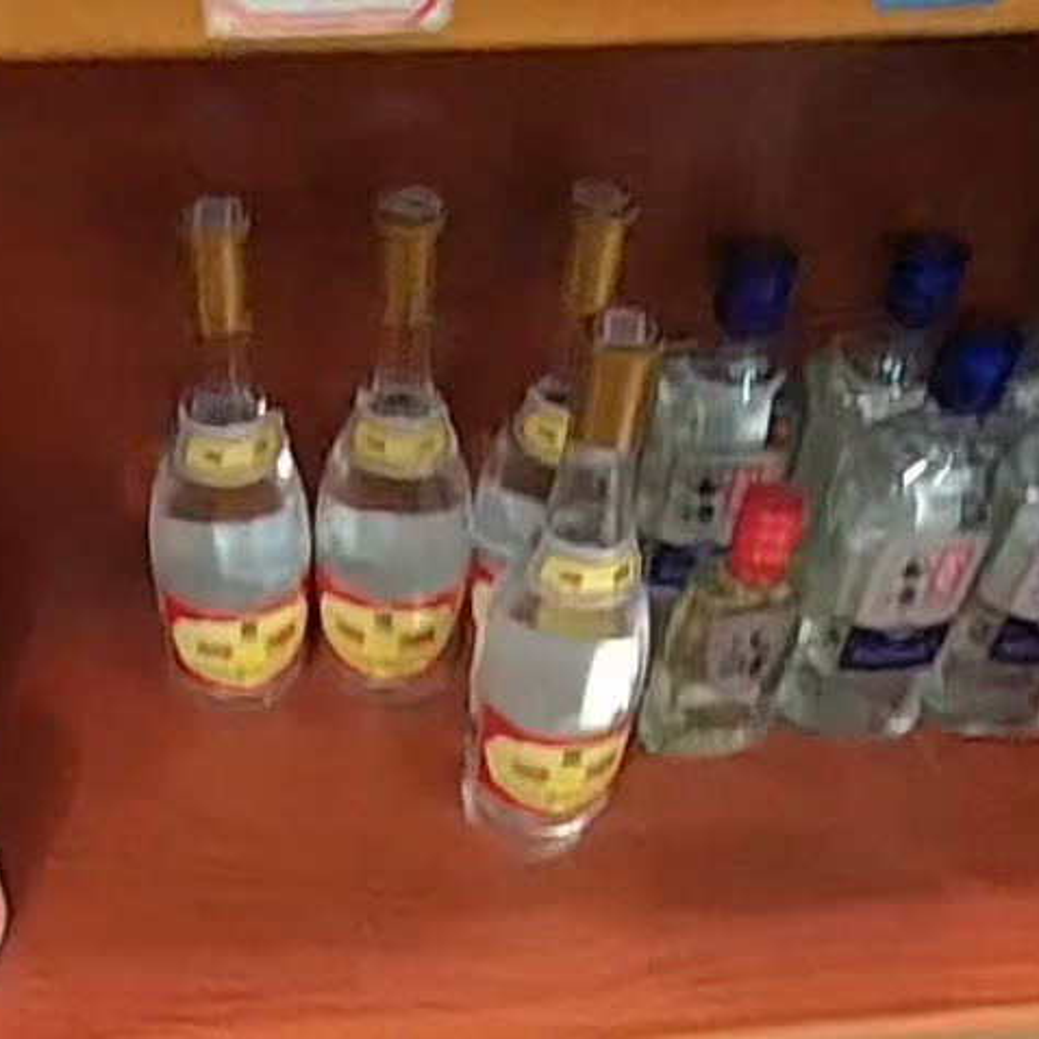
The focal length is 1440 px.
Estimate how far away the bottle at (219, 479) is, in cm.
64.0
